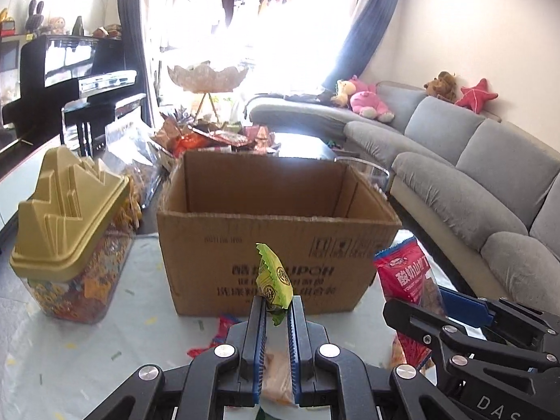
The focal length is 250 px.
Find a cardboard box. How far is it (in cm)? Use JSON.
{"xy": [340, 221], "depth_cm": 21.2}
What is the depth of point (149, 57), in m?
1.767
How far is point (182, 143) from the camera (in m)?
0.456
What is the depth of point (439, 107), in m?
1.463
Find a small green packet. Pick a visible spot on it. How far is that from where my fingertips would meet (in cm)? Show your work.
Where the fingertips would meet: at (275, 305), depth ~ 13.1 cm
Small green packet: at (273, 281), depth ~ 11.3 cm
Forward = object depth - fingertip depth = 11.3 - 13.1 = -1.8 cm
Right of the fingertips ~ -0.1 cm
Down from the fingertips ~ -1.6 cm
Straight-line distance = sqrt(forward**2 + right**2 + down**2) = sqrt((-1.8)**2 + (-0.1)**2 + (-1.6)**2) = 2.4 cm
